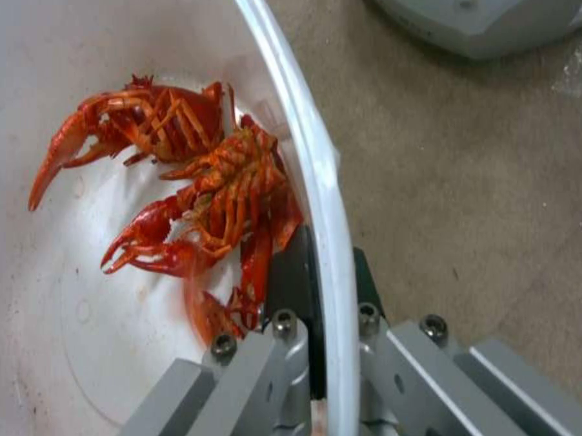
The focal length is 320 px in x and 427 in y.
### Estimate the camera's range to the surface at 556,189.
From the viewpoint of this photo, the surface at 556,189 is 56.4 cm away.

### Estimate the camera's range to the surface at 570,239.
From the viewpoint of this photo, the surface at 570,239 is 55.4 cm away.

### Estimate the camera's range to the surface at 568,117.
From the viewpoint of this photo, the surface at 568,117 is 56.1 cm away.

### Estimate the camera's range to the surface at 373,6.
From the viewpoint of this photo, the surface at 373,6 is 69.5 cm away.

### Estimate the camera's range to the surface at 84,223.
From the viewpoint of this photo, the surface at 84,223 is 20.1 cm away.

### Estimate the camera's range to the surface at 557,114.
From the viewpoint of this photo, the surface at 557,114 is 56.7 cm away.

